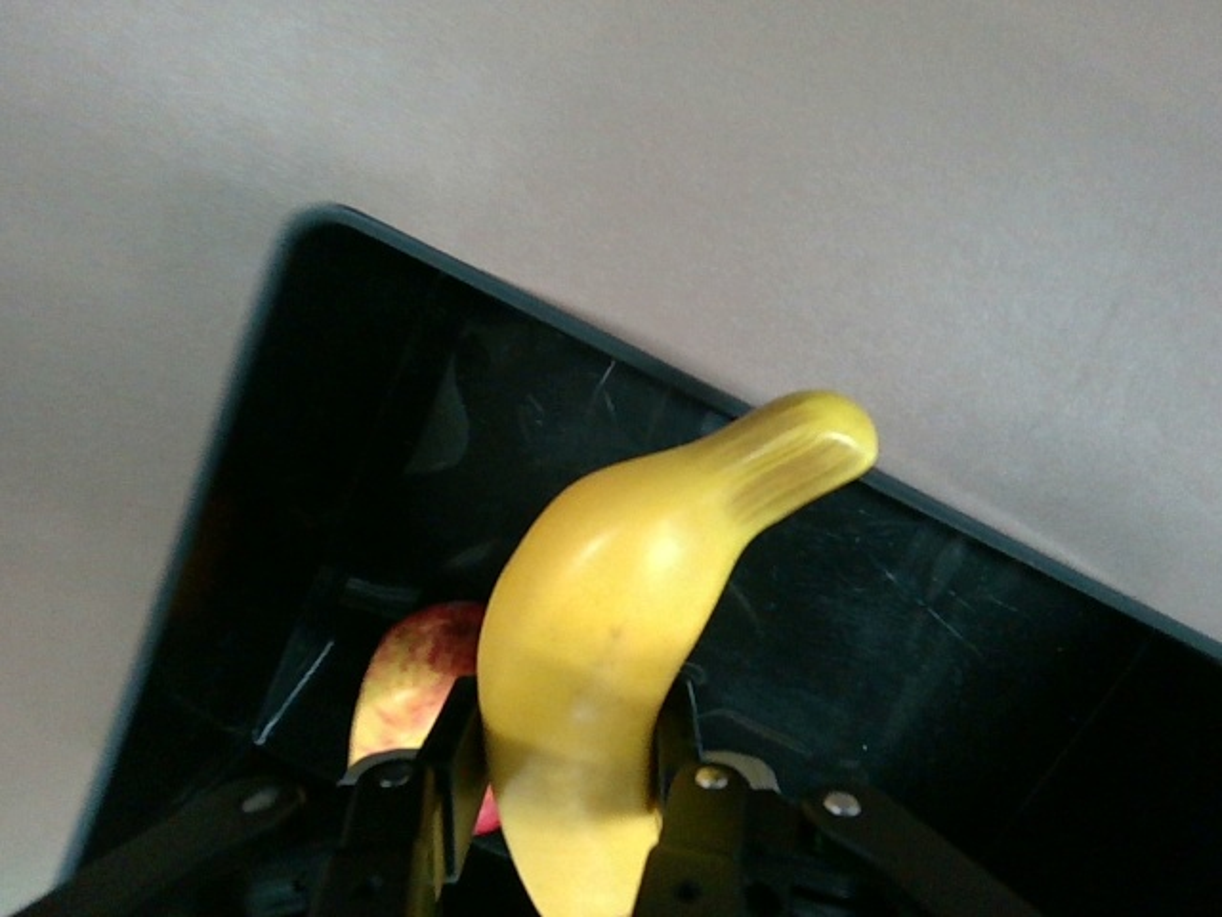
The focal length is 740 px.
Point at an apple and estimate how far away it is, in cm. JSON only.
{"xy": [426, 650], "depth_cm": 24.4}
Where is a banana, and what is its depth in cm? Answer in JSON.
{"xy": [604, 597], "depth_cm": 12.8}
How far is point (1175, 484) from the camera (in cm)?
26.7
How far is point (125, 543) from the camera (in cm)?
29.6
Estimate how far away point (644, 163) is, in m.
0.250
